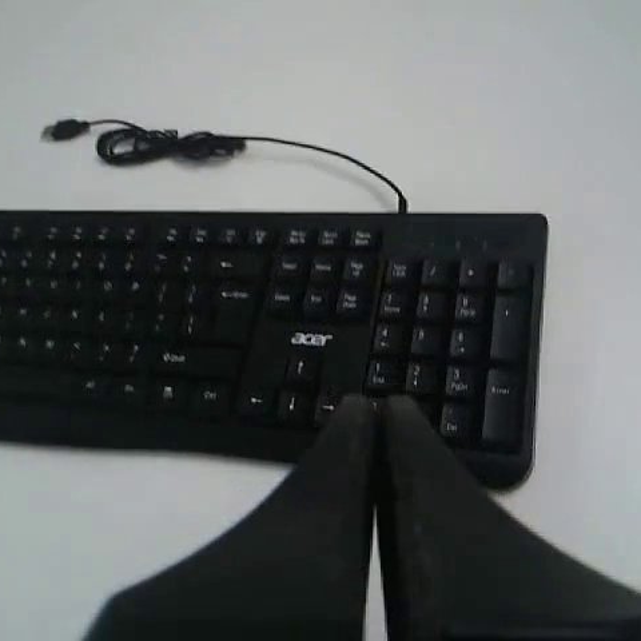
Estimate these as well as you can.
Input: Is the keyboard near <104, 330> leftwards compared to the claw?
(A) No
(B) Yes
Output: (B) Yes
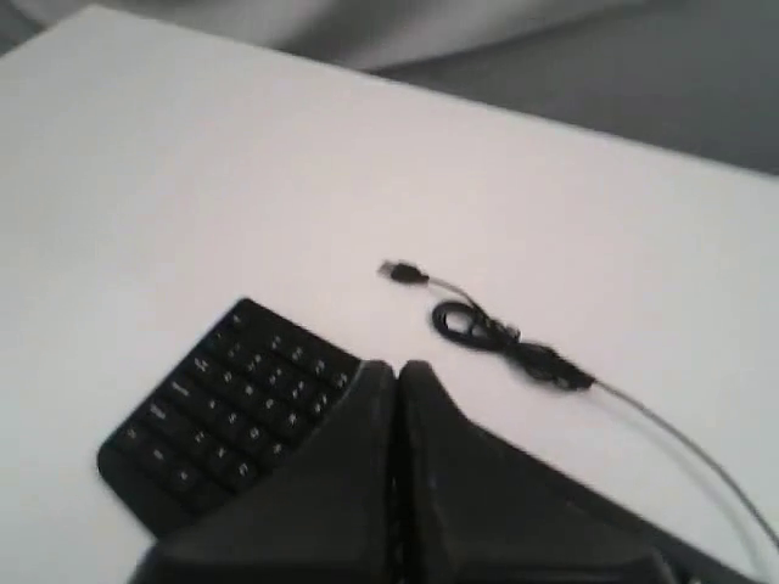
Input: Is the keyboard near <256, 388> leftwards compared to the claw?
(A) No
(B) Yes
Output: (B) Yes
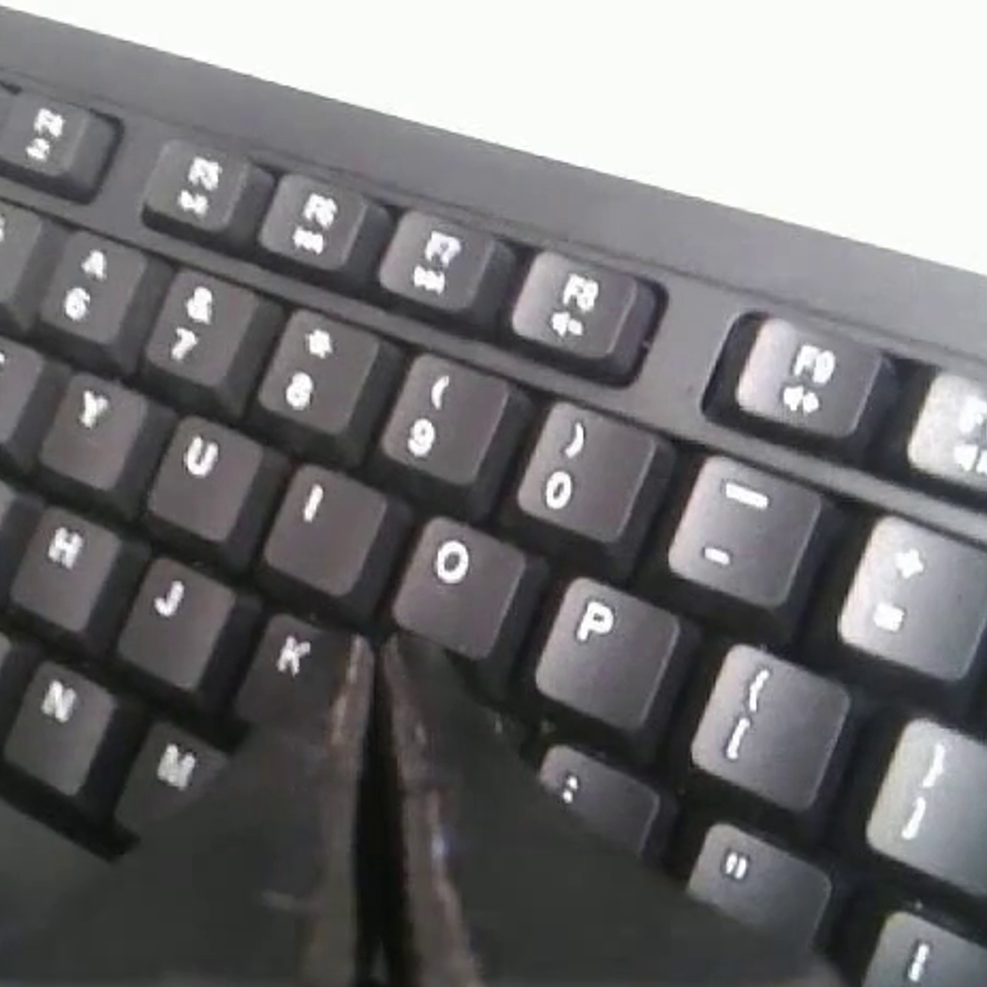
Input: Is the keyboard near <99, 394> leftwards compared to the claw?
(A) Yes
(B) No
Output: (A) Yes
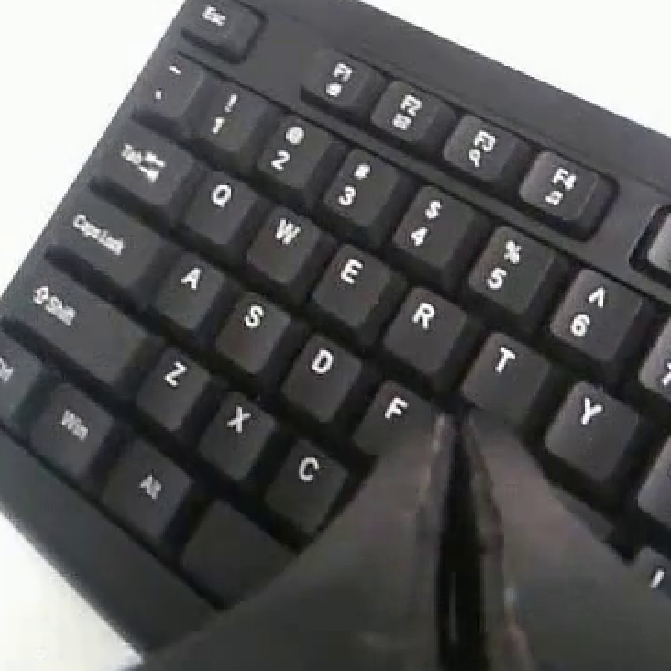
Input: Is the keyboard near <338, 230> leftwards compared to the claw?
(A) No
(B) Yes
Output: (B) Yes
